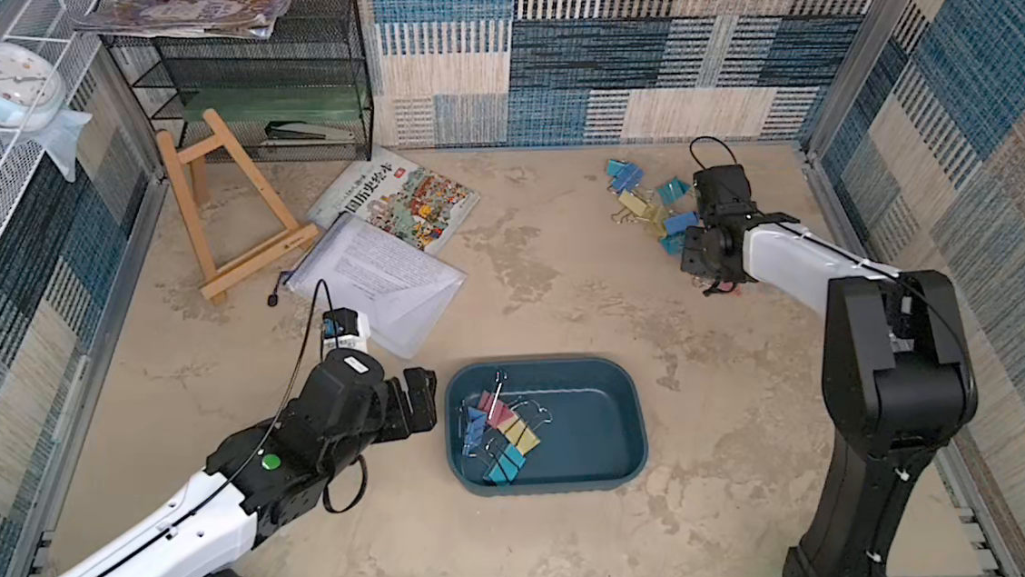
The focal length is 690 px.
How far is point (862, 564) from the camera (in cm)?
62.3
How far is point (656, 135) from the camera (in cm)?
125.5
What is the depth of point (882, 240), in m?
1.091
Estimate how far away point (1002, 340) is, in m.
0.850
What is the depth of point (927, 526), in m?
0.845
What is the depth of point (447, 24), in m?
1.075
